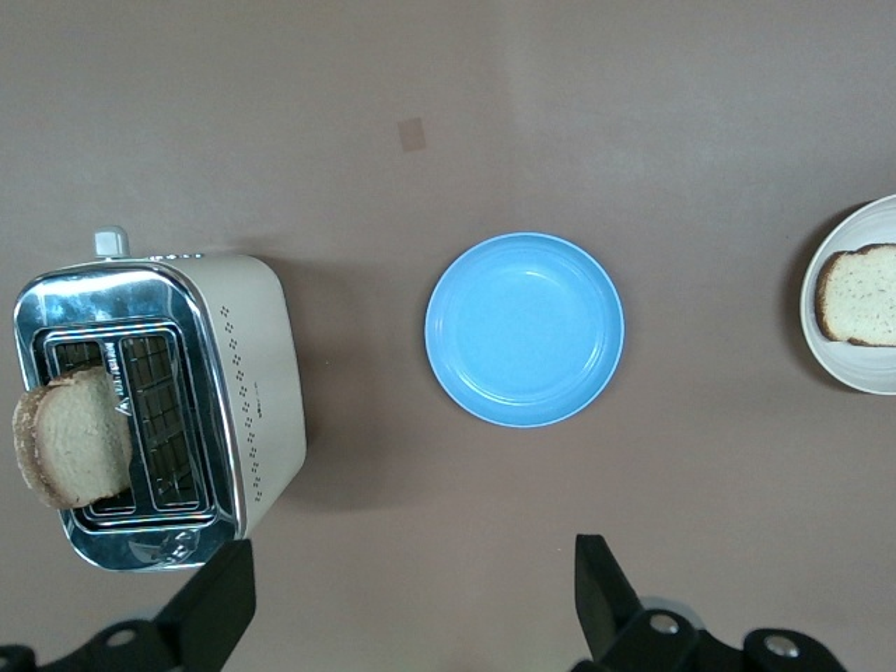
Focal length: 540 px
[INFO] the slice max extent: 97 millimetres
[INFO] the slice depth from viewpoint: 392 millimetres
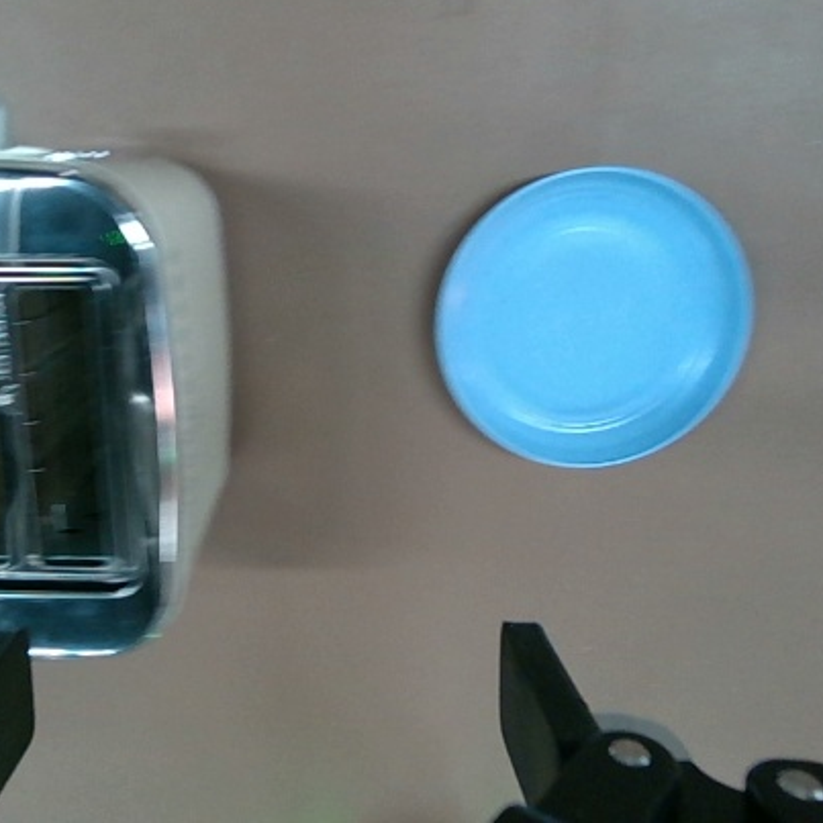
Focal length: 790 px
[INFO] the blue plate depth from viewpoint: 519 millimetres
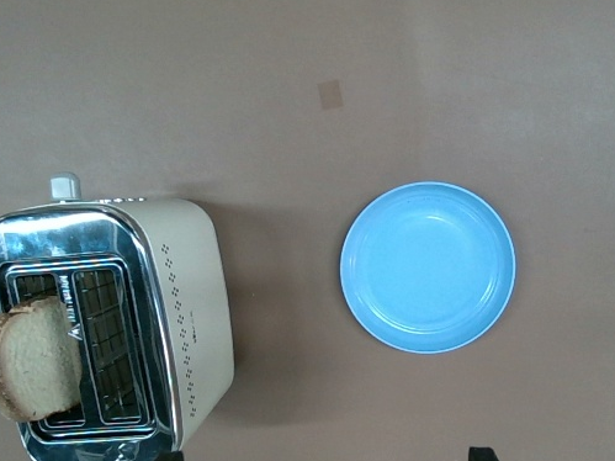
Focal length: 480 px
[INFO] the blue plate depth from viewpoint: 557 millimetres
